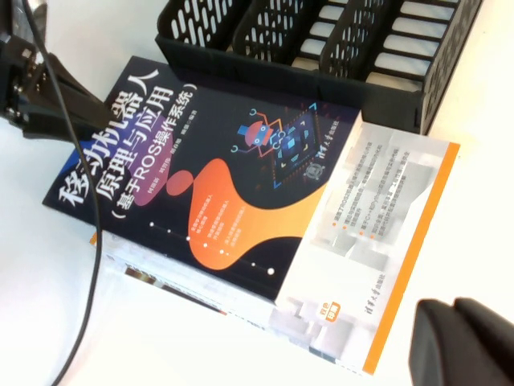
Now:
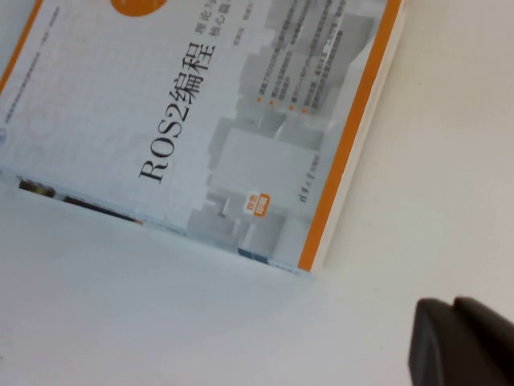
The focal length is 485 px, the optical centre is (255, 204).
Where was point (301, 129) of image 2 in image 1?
[369, 252]
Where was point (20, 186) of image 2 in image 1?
[126, 272]
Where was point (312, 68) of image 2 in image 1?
[379, 203]
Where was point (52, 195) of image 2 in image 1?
[153, 282]
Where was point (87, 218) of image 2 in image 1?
[178, 305]
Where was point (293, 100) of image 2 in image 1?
[363, 227]
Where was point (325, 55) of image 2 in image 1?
[391, 194]
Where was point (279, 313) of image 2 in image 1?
out of view
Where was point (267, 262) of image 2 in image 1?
[334, 362]
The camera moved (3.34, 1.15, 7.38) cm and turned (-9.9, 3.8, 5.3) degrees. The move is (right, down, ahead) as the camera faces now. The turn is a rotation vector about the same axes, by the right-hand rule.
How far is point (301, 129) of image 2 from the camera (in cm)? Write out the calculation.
In image 1: (369, 252)
Lens distortion: small
With the camera's turn undone = (369, 252) rotated by (9.9, -3.8, -5.3) degrees = (335, 159)
Disparity in x = 335 - 301 = 34 px
Pixels from centre = 335 - 255 = 80 px
Depth = (focal length * move right - pixels from centre * move ahead) / disparity = (485 * 3.34 - 80 * 7.38) / 34 = (1619.9 - 590.4) / 34 = 1029.5 / 34 = 30.3 cm
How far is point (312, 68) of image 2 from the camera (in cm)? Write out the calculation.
In image 1: (379, 203)
Lens distortion: small
With the camera's turn undone = (379, 203) rotated by (9.9, -3.8, -5.3) degrees = (343, 109)
Disparity in y = 109 - 68 = 41 px
Pixels from centre = 109 - 204 = -95 px
Depth = (focal length * move down - pixels from centre * move ahead) / disparity = (485 * 1.15 - (-95) * 7.38) / 41 = (557.75 - (-701.1)) / 41 = 1258.85 / 41 = 30.7 cm
